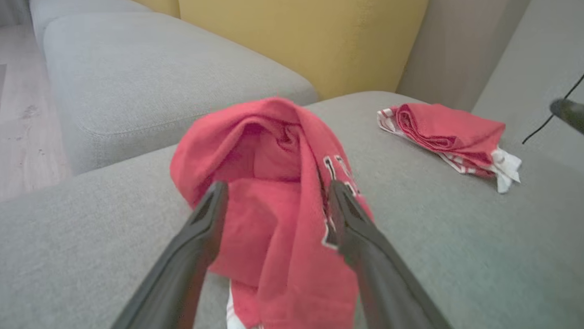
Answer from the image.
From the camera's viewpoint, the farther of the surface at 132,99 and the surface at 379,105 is the surface at 379,105.
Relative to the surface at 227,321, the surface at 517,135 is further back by 744 millimeters.
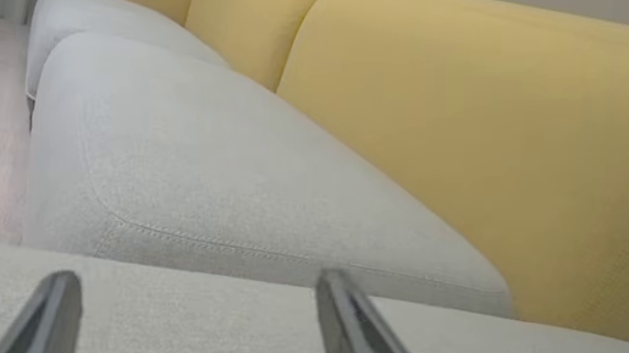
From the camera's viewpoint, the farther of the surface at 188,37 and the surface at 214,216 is the surface at 188,37.
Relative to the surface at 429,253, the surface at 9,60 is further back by 1566 millimeters.
